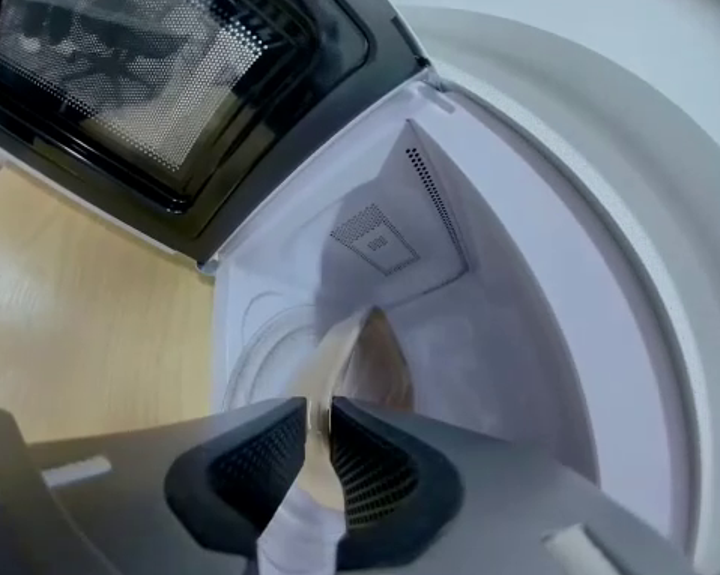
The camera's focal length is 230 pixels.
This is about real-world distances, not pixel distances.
Point [131, 186] and point [278, 350] sit about 18.0 centimetres from each other.
Point [281, 95] lies at roughly 10.1 centimetres from the camera.
Checking point [131, 186] against point [191, 275], the farther from the camera turns out to be point [191, 275].
Point [460, 144] sits 8.9 centimetres from the camera.
Between point [244, 183] and point [278, 350], the object deeper in the scene is point [278, 350].
Relative to the camera, point [172, 254] sits at a depth of 16.2 centimetres.
From point [244, 183] to point [172, 254] it is 10.4 centimetres.
Straight-line distance, point [191, 275] to point [281, 95]: 17.0 centimetres.
